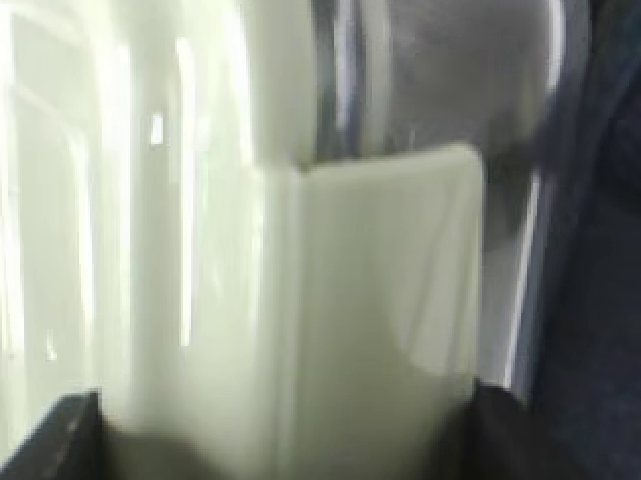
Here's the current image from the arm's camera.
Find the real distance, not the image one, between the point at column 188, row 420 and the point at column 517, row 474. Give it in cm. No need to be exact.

3

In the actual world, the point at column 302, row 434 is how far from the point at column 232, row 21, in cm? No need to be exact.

4

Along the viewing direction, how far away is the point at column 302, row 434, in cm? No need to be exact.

9

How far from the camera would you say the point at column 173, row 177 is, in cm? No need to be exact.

9

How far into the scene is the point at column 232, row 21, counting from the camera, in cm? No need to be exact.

9

